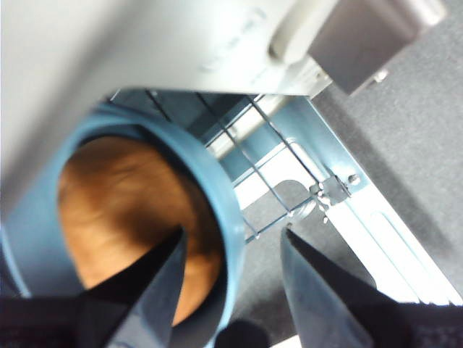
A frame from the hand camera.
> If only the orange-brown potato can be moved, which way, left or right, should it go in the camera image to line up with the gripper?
right
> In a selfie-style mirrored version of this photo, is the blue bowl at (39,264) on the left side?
no
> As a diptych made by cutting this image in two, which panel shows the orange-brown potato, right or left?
left
